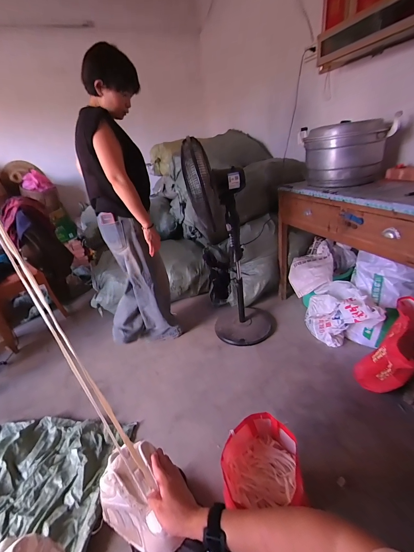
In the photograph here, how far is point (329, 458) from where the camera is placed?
882mm

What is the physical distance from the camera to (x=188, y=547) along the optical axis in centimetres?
43.8

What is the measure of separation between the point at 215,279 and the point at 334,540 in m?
1.782

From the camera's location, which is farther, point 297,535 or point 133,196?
point 133,196

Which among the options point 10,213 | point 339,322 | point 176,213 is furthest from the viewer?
point 176,213

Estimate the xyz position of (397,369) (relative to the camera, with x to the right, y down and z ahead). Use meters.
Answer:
(0.696, 0.343, 0.921)

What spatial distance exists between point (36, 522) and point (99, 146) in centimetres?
137.1

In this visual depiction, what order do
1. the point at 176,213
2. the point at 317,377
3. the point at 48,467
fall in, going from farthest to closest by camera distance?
the point at 176,213 → the point at 317,377 → the point at 48,467

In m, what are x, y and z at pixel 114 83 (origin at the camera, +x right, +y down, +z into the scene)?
(-0.387, -0.806, 1.056)

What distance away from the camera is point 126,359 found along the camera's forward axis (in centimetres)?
163.5

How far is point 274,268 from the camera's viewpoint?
1884 millimetres

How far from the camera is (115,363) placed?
1.582 meters

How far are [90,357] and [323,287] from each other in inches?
62.23

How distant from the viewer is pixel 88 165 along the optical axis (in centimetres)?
111.7

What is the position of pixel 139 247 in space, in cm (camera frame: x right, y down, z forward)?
(-33.9, -14.0, 125.7)

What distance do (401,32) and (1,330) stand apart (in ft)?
8.715

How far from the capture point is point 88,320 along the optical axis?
6.613 ft

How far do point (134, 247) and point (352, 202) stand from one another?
3.428 ft

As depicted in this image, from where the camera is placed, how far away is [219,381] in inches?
51.03

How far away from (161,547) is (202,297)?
1.696 m

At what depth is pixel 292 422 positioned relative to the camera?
3.365ft

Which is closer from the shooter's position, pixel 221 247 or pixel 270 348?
pixel 270 348

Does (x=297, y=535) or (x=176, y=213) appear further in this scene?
(x=176, y=213)
